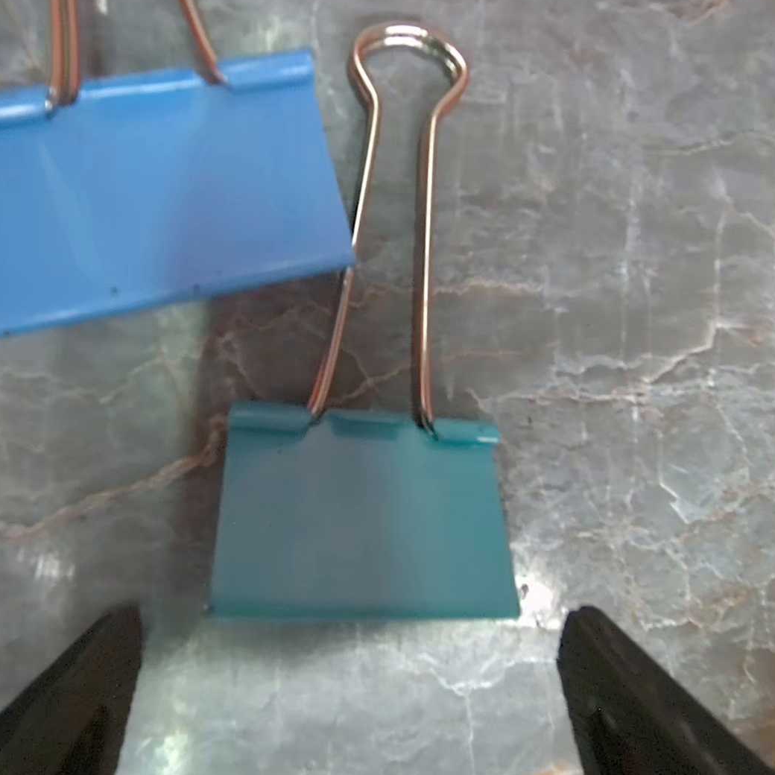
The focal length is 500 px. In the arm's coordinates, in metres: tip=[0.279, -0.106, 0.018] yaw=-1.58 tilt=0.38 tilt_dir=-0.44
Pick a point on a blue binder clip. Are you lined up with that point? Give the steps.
Blue binder clip: at (362, 510)
Where the gripper would land: (343, 604)
Gap right in the picture ≈ 0.001 m
Gap up in the picture ≈ 0.025 m
Picture right, in the arm's axes = (cos(yaw), sin(yaw)) = (cos(-1.58), sin(-1.58)) = (-0.009, -1.000)
Picture up, in the arm's axes = (-sin(yaw), cos(yaw)) = (1.000, -0.009)
Move = gap right * picture right + gap up * picture up = 0.001 * (-0.009, -1.000) + 0.025 * (1.000, -0.009) = (0.025, -0.001) m
Goal = tip + move = (0.279, -0.106) + (0.025, -0.001) = (0.304, -0.107) m
Distance to move = sqrt(0.025^2 + (-0.001)^2) = 0.025 m
Lined up (within 0.02 m)? 0.025 >= 0.02, so no
